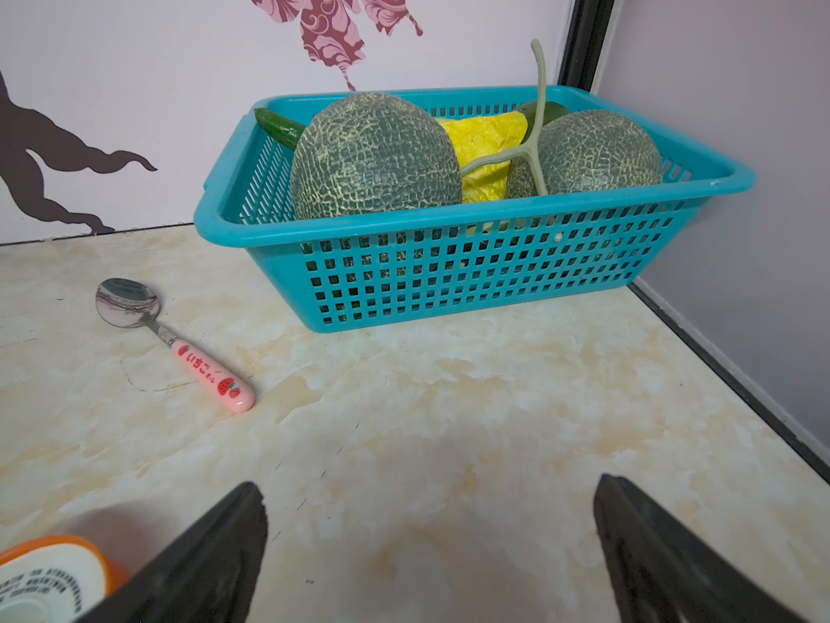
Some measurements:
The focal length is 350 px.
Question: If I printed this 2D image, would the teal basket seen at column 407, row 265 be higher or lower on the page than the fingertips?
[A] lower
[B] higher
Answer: B

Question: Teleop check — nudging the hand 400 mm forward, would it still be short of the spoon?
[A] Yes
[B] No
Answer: B

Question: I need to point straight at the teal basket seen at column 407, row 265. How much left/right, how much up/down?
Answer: left: 17 mm, then up: 8 mm

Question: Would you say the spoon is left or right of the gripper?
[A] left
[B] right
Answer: A

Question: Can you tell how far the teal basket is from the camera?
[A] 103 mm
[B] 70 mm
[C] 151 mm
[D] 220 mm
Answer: D

